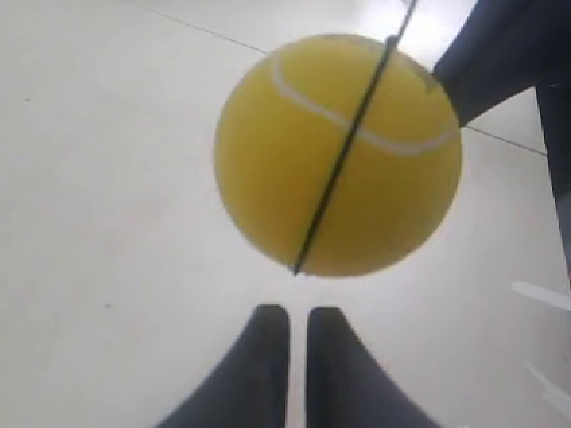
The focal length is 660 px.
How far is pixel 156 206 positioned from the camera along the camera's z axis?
1.807ft

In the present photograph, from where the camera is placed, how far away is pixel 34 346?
411 millimetres

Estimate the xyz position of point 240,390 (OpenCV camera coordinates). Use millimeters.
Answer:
(-6, 22, 85)

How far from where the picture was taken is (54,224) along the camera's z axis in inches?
19.92

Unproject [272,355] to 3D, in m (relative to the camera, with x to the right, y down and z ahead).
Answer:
(-0.002, 0.020, 0.095)

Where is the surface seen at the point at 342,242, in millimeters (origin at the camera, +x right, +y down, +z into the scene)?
(11, 6, 132)

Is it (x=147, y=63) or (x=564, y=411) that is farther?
(x=147, y=63)

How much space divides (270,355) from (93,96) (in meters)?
0.62

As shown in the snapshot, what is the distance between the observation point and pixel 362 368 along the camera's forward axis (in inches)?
3.65

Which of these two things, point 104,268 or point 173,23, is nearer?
point 104,268

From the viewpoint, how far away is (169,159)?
613 millimetres

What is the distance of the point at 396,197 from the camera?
130 millimetres

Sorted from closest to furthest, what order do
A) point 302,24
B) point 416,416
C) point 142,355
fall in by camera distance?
point 416,416, point 142,355, point 302,24

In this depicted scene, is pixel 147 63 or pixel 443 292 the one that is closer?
pixel 443 292

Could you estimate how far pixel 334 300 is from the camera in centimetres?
50.7

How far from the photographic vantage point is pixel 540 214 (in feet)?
2.26

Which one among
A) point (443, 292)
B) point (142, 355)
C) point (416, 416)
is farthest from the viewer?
point (443, 292)

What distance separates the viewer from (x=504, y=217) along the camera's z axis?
2.183ft

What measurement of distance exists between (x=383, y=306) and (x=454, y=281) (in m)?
0.08

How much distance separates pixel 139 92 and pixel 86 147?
0.421ft

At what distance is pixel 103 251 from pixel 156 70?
32.3 centimetres

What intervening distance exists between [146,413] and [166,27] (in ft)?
1.96
